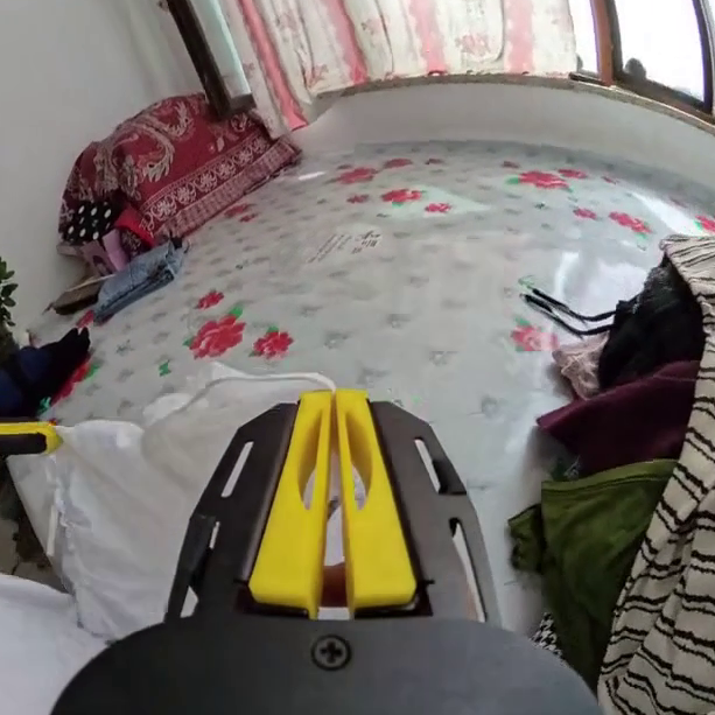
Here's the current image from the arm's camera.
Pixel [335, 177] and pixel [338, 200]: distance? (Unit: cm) The distance is about 37 centimeters.
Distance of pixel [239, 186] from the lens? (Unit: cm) Looks like 180 centimeters.
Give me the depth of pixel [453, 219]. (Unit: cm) It's about 106 centimeters away.
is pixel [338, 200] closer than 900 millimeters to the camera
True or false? False.
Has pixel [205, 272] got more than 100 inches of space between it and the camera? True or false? False.
